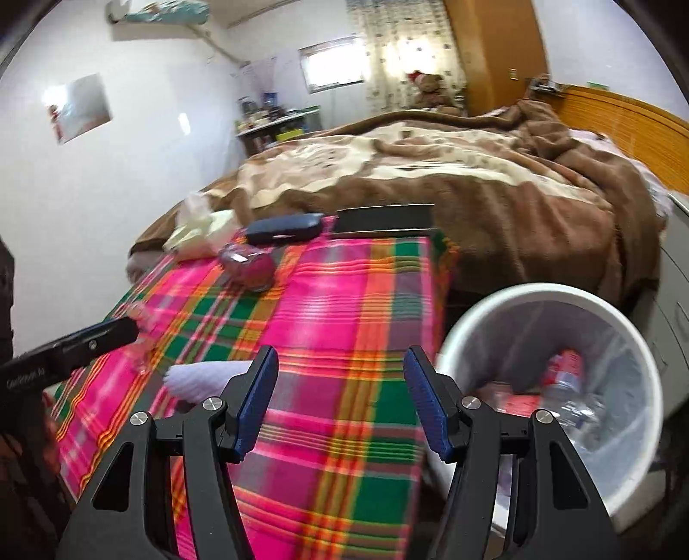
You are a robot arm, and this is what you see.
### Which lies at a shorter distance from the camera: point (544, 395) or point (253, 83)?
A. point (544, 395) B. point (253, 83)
A. point (544, 395)

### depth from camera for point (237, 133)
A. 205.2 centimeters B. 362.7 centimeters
A. 205.2 centimeters

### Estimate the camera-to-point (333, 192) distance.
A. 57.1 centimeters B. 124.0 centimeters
A. 57.1 centimeters

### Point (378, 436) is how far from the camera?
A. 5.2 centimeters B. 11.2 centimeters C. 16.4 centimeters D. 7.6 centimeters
C. 16.4 centimeters

